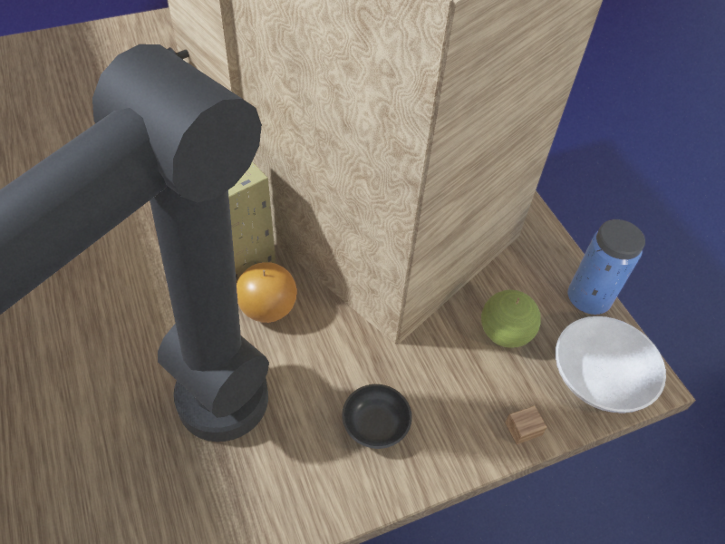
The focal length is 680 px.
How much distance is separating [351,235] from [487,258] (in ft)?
0.816

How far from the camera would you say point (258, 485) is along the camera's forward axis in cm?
78.5

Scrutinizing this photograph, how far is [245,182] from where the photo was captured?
812 mm

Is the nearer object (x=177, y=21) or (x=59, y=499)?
(x=59, y=499)

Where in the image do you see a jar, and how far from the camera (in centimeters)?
(606,266), 86.7 centimeters

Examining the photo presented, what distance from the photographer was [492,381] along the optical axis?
88.2 cm

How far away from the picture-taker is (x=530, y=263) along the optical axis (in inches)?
39.57

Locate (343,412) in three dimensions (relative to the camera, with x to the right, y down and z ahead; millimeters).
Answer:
(-23, 170, 821)

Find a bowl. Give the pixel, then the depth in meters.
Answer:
(377, 416), 0.840 meters

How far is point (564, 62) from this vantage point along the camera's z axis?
750 millimetres

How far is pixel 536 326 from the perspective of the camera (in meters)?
0.874

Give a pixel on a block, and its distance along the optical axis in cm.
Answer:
[526,424], 81.9 cm

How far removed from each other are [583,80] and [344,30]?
2.350 metres

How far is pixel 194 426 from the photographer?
79.1 cm

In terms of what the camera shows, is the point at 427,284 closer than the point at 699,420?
Yes

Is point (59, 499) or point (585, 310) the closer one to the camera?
point (59, 499)

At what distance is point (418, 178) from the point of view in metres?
0.667

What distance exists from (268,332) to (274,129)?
271 millimetres

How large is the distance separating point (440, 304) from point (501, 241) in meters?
0.134

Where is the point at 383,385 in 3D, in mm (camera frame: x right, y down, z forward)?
(27, 142, 845)
